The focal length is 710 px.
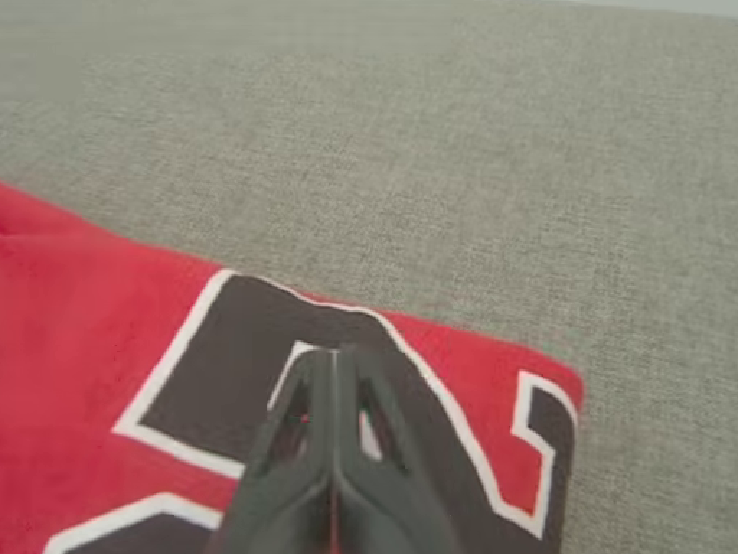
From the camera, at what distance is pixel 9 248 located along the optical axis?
14.2 centimetres

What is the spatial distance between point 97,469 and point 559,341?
106 mm

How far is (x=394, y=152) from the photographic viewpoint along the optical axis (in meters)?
0.226

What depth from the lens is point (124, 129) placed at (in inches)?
9.57

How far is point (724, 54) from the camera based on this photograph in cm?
28.1

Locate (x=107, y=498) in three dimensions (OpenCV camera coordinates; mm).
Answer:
(-39, 33, 101)

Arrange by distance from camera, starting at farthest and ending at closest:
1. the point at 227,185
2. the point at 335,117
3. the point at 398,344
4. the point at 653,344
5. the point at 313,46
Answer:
the point at 313,46 > the point at 335,117 > the point at 227,185 > the point at 653,344 > the point at 398,344

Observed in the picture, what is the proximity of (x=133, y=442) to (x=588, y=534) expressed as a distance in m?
0.085

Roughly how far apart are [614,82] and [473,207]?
9.4 cm

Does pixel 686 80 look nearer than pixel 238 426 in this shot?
No

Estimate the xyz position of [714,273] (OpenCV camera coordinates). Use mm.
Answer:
(87, -1, 180)

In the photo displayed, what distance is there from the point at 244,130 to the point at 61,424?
148mm

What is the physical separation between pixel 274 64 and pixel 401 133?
7.2 centimetres

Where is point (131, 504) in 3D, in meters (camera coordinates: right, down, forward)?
(-0.035, 0.033, 0.101)

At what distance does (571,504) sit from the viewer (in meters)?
0.136

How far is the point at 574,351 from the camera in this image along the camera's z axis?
6.40 inches

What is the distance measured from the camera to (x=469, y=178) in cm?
21.4

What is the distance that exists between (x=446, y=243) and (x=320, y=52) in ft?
0.422

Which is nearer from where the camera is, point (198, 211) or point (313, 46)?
point (198, 211)

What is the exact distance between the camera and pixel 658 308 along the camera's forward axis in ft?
0.564

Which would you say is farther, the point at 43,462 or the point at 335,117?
the point at 335,117

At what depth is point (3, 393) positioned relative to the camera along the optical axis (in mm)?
114

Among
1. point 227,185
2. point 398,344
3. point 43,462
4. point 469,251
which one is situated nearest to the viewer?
point 43,462
